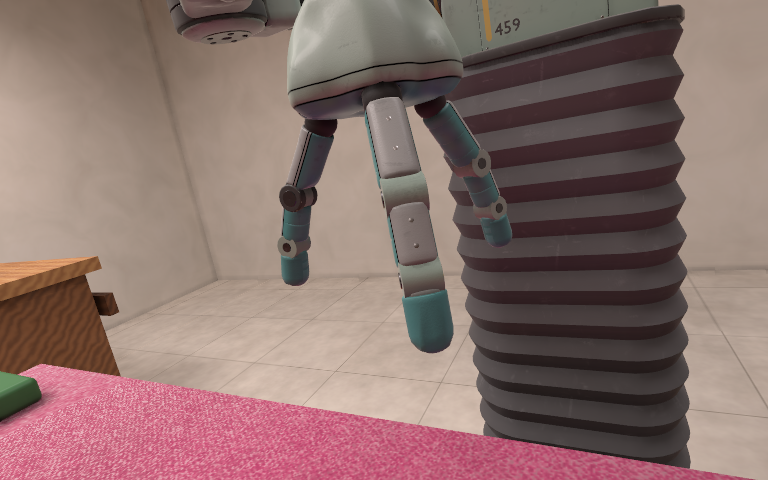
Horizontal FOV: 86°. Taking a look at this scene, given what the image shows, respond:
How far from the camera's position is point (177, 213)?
431.2 centimetres

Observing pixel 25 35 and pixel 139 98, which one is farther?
pixel 139 98

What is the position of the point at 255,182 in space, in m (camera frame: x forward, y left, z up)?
(4.080, 1.282, 0.574)

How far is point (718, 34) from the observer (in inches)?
90.85

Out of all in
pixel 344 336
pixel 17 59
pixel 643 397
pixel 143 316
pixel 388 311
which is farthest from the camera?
pixel 143 316

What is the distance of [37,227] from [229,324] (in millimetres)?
1694

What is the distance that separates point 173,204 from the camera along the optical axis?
14.034 ft

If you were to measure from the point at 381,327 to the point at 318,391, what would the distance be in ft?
2.34

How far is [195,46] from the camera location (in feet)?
12.94

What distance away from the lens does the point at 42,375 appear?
2.867 feet

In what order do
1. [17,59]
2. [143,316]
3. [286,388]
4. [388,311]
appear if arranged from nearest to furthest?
1. [286,388]
2. [388,311]
3. [17,59]
4. [143,316]

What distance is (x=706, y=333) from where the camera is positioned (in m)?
1.96

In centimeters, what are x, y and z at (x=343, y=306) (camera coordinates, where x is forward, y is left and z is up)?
(317.3, 31.4, -51.6)

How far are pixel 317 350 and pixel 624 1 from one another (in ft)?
7.66

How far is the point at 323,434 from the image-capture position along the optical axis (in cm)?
52.2

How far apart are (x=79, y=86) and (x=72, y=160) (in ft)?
2.18

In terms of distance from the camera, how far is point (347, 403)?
1920mm

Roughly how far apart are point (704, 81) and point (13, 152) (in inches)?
187.46

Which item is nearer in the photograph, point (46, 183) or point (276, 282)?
point (46, 183)

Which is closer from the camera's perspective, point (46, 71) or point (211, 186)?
point (46, 71)

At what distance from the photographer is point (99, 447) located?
22.89 inches

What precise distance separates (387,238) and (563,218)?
10.066ft

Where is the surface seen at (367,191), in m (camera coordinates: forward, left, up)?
(3.557, 0.143, 0.422)
